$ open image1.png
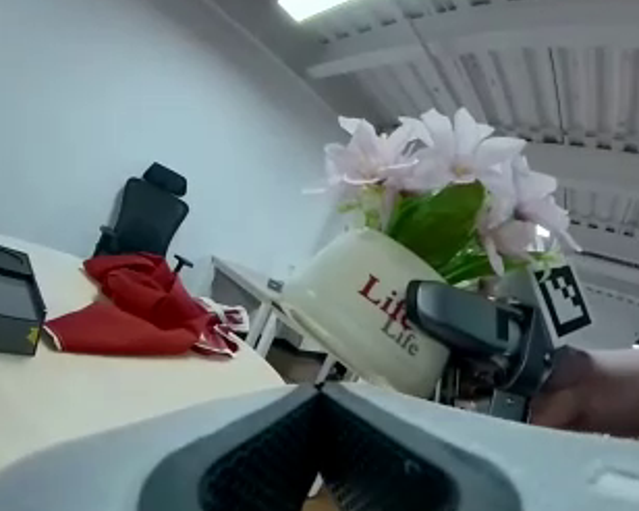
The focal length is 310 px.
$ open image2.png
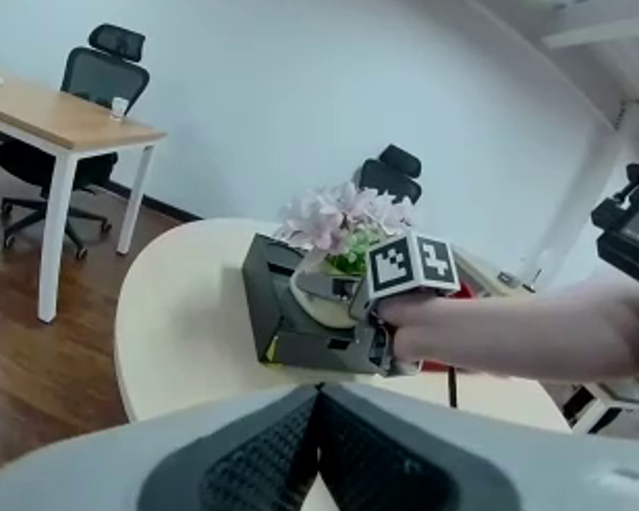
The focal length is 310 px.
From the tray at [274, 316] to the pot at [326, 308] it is 7 centimeters.
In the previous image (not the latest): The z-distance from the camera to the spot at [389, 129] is 368 centimeters.
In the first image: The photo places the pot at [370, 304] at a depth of 18 centimeters.
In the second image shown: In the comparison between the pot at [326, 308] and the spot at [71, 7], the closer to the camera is the pot at [326, 308].
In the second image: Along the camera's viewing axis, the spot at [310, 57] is 202 centimeters out.
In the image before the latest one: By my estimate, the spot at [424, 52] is 194 centimeters from the camera.
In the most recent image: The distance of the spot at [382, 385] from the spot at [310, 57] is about 225 centimeters.
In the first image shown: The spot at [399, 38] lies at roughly 201 centimeters from the camera.
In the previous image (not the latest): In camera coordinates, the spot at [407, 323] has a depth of 18 centimeters.
